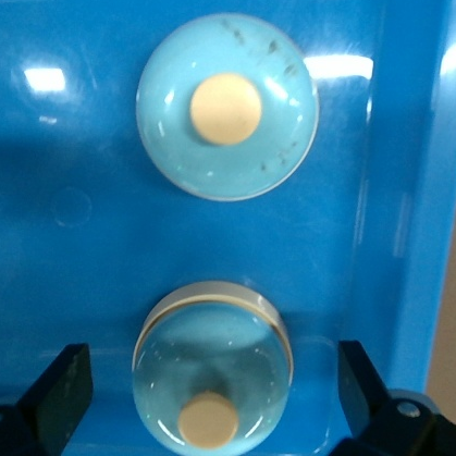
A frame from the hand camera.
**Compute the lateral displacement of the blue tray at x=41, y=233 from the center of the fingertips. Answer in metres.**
0.069 metres left

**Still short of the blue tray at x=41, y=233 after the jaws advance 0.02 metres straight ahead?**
No

